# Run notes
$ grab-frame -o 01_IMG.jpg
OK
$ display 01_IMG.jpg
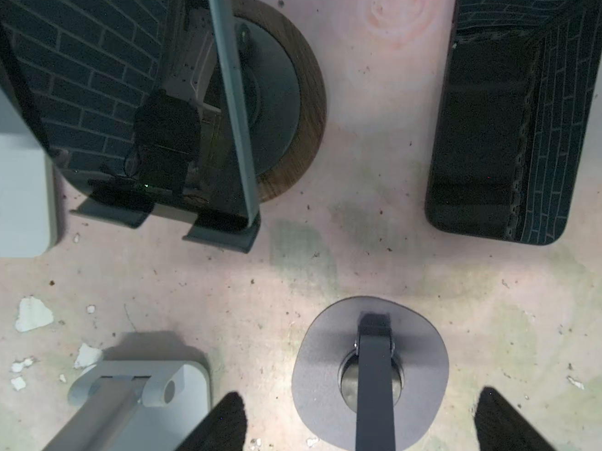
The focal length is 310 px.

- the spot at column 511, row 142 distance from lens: 13.9 centimeters.
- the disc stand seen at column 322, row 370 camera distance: 17.1 centimeters.
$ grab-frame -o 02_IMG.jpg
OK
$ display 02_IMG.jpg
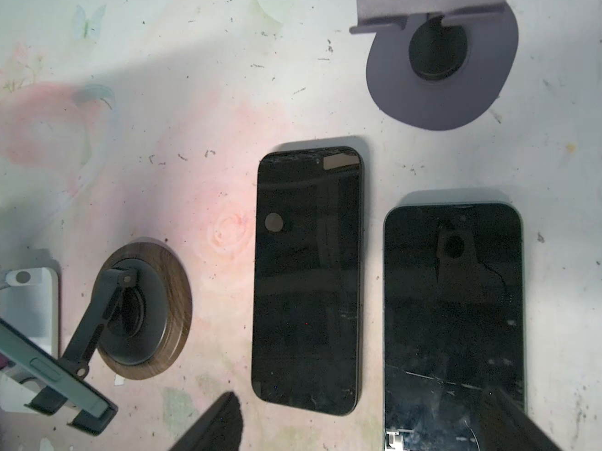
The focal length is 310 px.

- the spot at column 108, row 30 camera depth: 30.6 centimeters.
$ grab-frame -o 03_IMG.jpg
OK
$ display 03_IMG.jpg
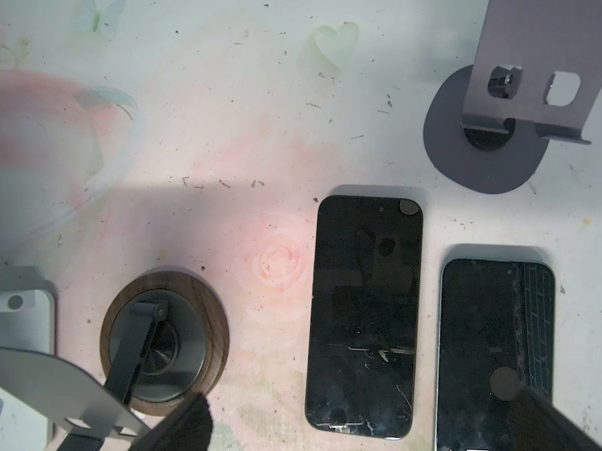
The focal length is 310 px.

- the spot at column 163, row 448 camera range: 7.9 centimeters.
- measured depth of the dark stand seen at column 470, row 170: 19.9 centimeters.
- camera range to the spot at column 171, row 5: 26.7 centimeters.
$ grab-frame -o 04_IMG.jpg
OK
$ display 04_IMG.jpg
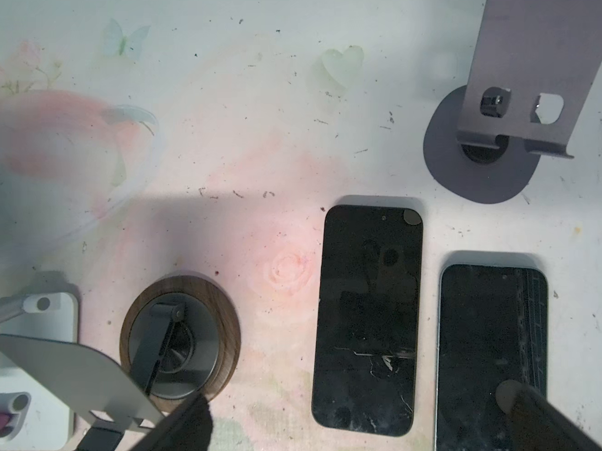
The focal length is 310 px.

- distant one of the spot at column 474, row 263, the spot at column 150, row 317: The spot at column 150, row 317.
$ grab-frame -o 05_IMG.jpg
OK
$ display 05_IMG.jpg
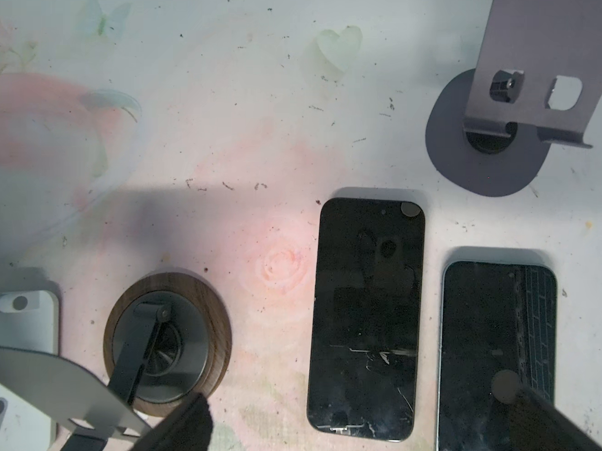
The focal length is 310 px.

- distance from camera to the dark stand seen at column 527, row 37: 12.4 centimeters.
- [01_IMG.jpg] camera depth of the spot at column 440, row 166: 14.6 centimeters.
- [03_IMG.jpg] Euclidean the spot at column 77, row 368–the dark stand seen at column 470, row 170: 23.4 centimeters.
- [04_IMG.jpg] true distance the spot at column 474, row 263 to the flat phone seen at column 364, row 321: 8.9 centimeters.
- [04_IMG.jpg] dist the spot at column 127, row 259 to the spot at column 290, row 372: 15.9 centimeters.
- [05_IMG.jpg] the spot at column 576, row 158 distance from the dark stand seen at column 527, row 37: 11.0 centimeters.
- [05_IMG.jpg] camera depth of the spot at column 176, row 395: 23.1 centimeters.
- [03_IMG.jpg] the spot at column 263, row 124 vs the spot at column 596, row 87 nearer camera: The spot at column 596, row 87.
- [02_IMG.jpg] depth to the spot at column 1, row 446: 32.2 centimeters.
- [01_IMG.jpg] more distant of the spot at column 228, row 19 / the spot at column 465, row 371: The spot at column 465, row 371.
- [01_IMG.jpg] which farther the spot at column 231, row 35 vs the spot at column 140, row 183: The spot at column 140, row 183.
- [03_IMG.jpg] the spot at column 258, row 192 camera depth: 23.7 centimeters.
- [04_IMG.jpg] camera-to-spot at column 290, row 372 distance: 23.4 centimeters.
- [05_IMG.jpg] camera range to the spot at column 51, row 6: 30.0 centimeters.
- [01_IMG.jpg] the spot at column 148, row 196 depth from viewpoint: 12.8 centimeters.
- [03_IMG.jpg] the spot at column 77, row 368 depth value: 14.6 centimeters.
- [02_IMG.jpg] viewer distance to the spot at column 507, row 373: 14.0 centimeters.
